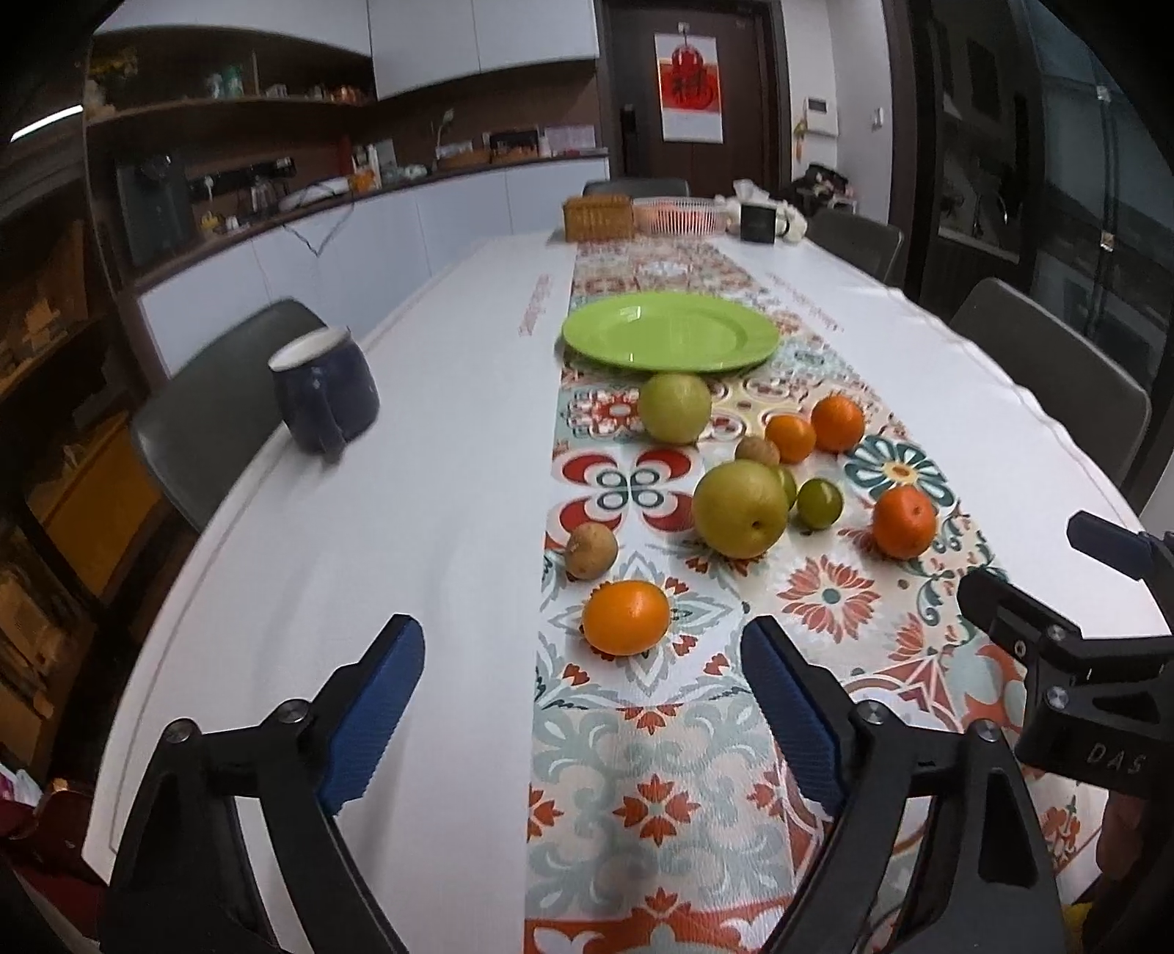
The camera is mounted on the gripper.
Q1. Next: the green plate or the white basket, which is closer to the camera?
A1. The green plate.

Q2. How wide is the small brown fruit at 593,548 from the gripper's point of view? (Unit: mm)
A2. Around 25 mm.

